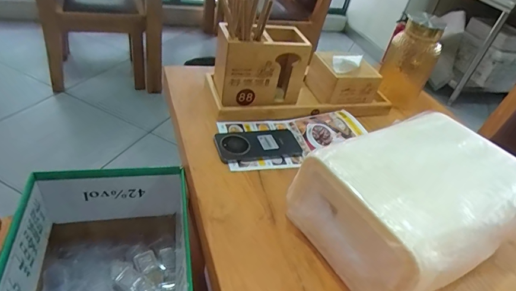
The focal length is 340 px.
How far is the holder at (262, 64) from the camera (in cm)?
69.8
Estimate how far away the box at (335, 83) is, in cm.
77.8
